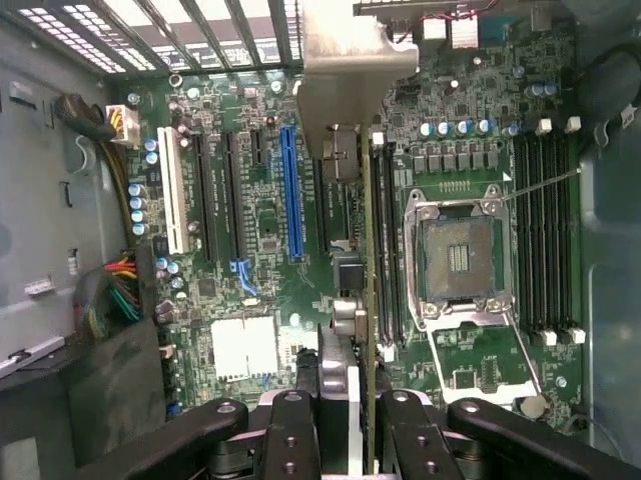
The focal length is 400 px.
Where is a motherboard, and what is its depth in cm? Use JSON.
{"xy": [260, 200], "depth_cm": 28.0}
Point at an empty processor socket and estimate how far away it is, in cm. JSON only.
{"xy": [457, 260], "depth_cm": 28.4}
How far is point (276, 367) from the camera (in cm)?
28.8
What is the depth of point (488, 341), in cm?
29.0
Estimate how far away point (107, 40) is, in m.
0.215
